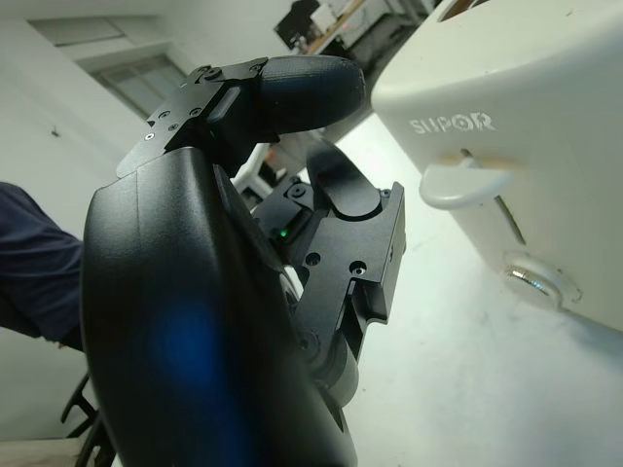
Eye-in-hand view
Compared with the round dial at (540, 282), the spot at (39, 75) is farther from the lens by 76.0in.
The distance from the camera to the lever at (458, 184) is 4.4in.
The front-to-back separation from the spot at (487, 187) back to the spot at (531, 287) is 1.6in.
